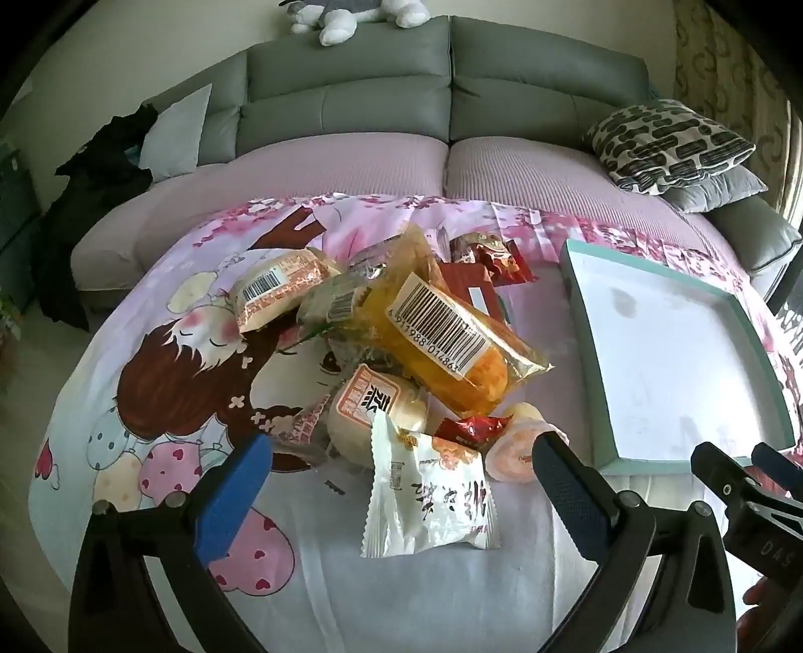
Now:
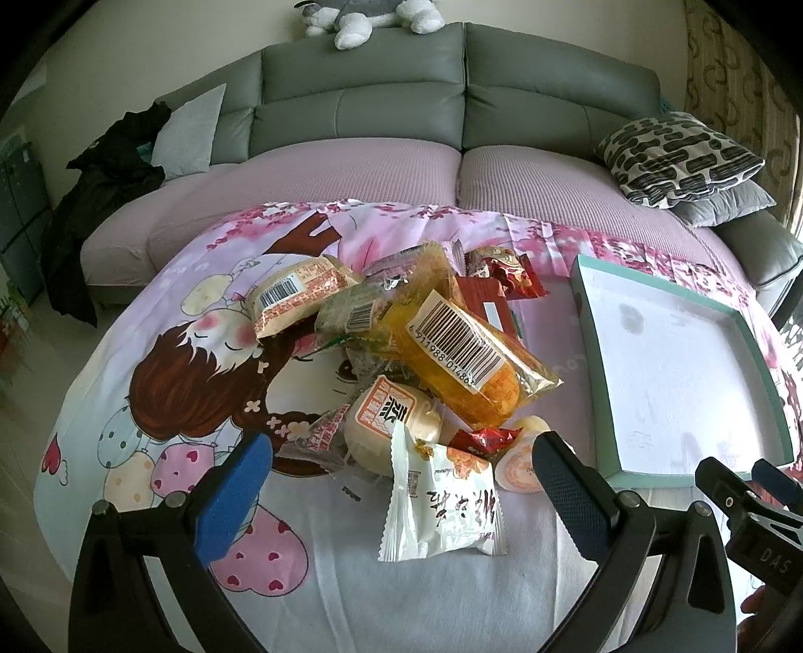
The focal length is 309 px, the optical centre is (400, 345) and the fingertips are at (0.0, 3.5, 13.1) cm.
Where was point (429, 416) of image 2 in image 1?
[414, 405]
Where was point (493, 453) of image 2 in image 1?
[482, 442]
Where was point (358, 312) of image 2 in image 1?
[340, 301]
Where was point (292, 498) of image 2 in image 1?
[274, 493]
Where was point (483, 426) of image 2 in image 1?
[470, 414]
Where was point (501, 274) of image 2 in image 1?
[487, 259]
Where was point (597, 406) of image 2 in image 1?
[590, 391]
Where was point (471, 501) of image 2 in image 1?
[460, 493]
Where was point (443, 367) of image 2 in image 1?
[425, 352]
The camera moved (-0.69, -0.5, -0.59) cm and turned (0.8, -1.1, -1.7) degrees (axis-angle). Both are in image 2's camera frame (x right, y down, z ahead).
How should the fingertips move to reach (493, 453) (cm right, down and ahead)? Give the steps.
In image 1: (482, 442)
Lens distortion: small
Without the rotation = (482, 442) rotated by (-0.8, 1.1, 1.7) degrees = (486, 450)
Shift in x = 486 - 493 = -7 px, too small to triangulate
Estimated depth ~ 15.9 cm
Right of the camera ~ 5.2 cm
Down from the camera ~ 6.0 cm
Offset = (right, down, depth) - fingertips = (5.2, 6.0, 15.9) - (0.0, 3.5, 13.1) = (5.2, 2.5, 2.8) cm
Would closing now pinch that exact spot? no
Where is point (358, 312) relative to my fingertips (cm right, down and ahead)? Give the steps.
In image 1: (340, 301)
Lens distortion: too large to triangulate
Estimated depth ~ 20.5 cm
Right of the camera = (x - centre x) * depth / focal length = (358 - 400) * 20.5 / 309 = -2.8 cm
Down from the camera = (y - centre y) * depth / focal length = (312 - 345) * 20.5 / 309 = -2.2 cm
Offset = (right, down, depth) - fingertips = (-2.8, -2.2, 20.5) - (0.0, 3.5, 13.1) = (-2.8, -5.7, 7.4) cm
Would closing now pinch that exact spot? no
